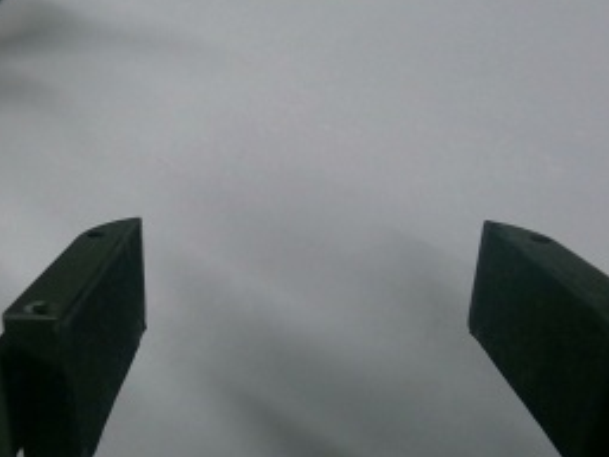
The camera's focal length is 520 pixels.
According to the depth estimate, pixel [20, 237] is 14.6 cm from the camera.
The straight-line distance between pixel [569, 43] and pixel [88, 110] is 17.1 cm.
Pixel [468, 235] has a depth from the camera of 14.8 cm.
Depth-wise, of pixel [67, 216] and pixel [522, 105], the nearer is pixel [67, 216].
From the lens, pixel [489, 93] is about 17.6 cm away.
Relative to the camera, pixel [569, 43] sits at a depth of 18.8 cm.
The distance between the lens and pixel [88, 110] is 17.2 cm.
